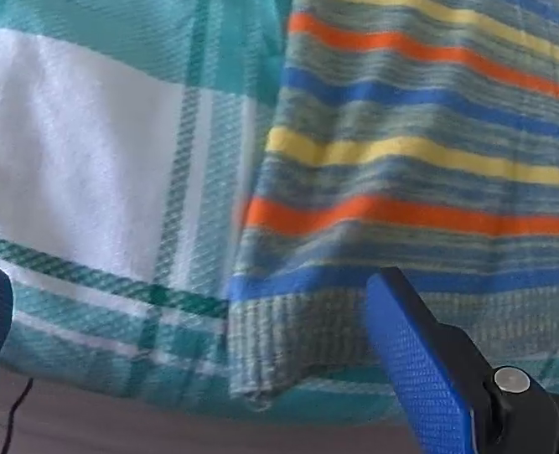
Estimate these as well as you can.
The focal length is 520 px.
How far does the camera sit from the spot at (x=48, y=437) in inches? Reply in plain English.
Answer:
The spot at (x=48, y=437) is at a depth of 21.0 inches.
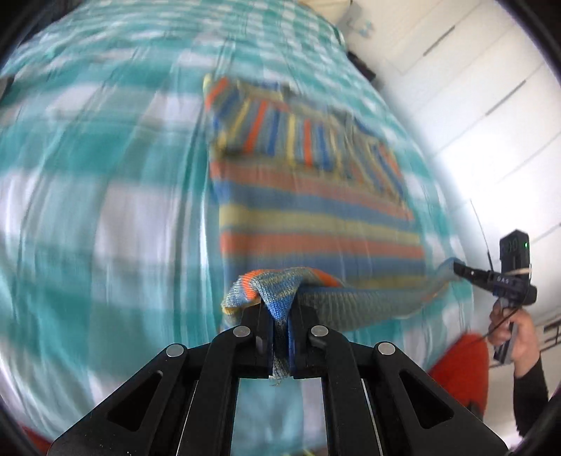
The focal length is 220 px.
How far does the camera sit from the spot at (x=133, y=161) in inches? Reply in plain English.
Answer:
The spot at (x=133, y=161) is at a depth of 7.0 inches.
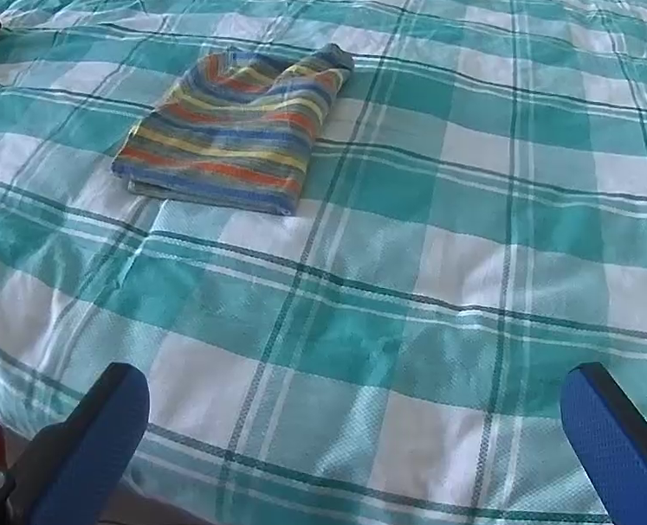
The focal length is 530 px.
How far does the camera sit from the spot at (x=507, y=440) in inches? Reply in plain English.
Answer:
The spot at (x=507, y=440) is at a depth of 14.0 inches.
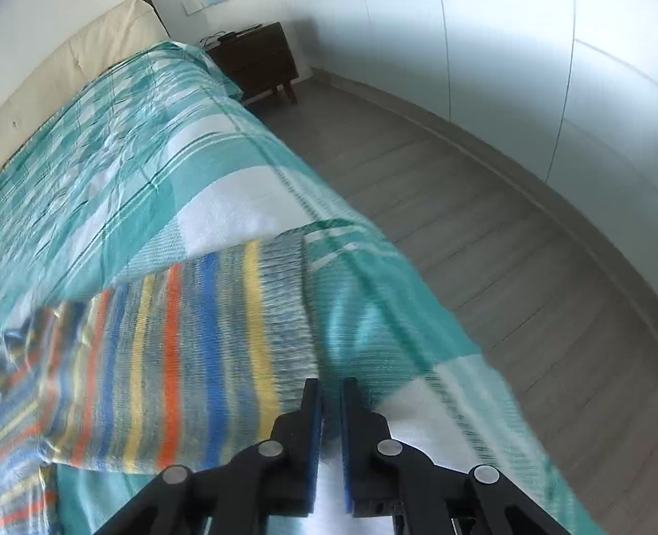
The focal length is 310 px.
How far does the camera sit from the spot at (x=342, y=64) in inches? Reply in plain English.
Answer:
The spot at (x=342, y=64) is at a depth of 48.9 inches.
